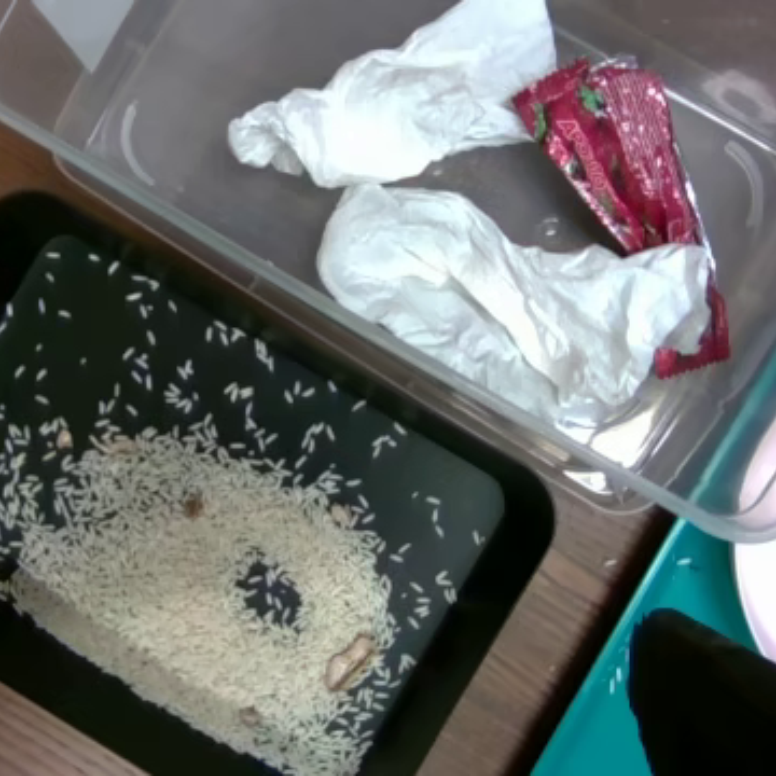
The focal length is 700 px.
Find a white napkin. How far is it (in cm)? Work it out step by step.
Location: (410, 106)
Opposite edges: (236, 154), (553, 51)
Apparent size = √((553 - 236)² + (154 - 51)²) = 333 px
Actual size ≈ 14.6 cm
Depth = focal length · actual size / apparent size = 700 · 14.6 / 333 = 30.7 cm
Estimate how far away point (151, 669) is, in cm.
32.0
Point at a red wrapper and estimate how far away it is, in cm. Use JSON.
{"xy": [596, 115], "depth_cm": 28.1}
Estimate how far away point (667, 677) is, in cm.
8.7
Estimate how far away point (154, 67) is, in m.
0.32
